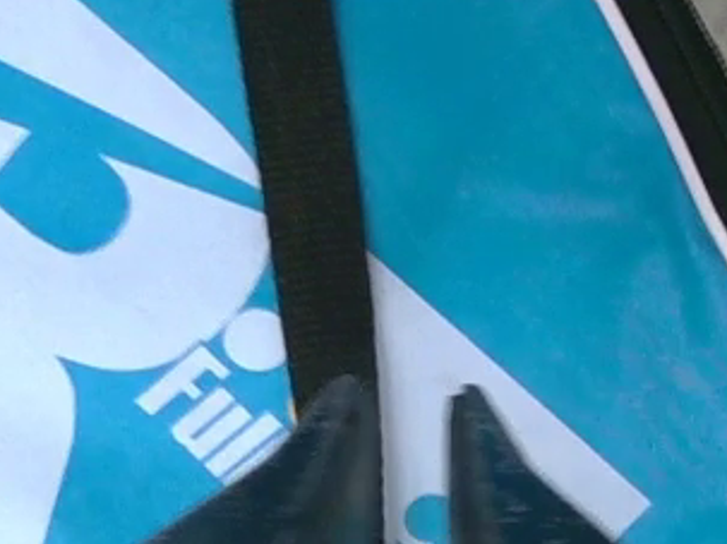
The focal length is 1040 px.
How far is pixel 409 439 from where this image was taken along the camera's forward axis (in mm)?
215

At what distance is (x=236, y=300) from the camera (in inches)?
8.24

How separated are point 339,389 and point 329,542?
0.04m

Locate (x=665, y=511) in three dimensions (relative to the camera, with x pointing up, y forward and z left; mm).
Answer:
(-52, 218, -65)

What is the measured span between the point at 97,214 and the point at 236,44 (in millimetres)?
43

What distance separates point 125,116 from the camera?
0.664 feet

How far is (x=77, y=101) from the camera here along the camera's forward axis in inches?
7.95

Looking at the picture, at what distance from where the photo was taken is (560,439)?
0.21 m

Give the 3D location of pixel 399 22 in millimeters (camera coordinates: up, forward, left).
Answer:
(47, 196, -7)

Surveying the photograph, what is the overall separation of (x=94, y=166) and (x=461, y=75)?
73 mm

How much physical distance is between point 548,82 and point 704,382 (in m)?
0.07

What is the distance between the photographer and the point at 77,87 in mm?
201

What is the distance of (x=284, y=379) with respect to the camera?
8.37 inches

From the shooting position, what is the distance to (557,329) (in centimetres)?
20.9

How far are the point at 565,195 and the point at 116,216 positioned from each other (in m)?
0.09

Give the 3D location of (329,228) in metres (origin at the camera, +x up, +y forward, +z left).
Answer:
(0.008, 0.204, 0.006)

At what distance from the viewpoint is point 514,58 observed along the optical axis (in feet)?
0.64

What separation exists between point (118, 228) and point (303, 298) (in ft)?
0.12
